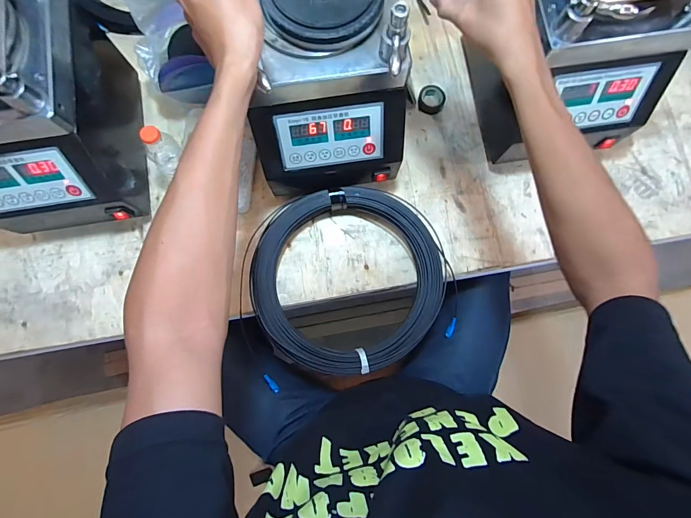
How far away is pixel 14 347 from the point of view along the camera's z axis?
1.986 ft

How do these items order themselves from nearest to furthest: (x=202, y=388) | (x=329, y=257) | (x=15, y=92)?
(x=202, y=388) < (x=15, y=92) < (x=329, y=257)

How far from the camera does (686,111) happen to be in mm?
685

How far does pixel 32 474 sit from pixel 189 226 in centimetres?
80.1

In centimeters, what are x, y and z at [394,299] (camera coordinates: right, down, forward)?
(16.7, 13.8, 121.3)

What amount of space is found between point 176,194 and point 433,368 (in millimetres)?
516

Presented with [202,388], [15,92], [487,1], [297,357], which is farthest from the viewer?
[297,357]

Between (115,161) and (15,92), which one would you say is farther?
(115,161)

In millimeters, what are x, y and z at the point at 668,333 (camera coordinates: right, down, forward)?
(280, 65, 306)

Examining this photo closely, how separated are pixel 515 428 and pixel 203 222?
1.064ft

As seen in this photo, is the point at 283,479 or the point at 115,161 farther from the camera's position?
the point at 115,161

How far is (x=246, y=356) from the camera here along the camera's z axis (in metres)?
0.601

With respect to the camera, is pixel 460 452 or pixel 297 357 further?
pixel 297 357

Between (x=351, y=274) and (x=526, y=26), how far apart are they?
42.0 centimetres

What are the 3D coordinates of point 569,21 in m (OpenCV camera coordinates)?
(0.267, -0.282, 0.422)

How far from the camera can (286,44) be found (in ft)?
1.436

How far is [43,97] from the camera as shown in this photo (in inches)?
16.65

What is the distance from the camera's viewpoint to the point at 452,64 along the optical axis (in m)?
0.701

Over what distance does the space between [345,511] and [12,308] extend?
0.685 meters

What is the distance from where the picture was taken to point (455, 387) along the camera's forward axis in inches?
24.64

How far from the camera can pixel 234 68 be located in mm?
334

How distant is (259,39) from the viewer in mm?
350

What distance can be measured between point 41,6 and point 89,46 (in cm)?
16.2
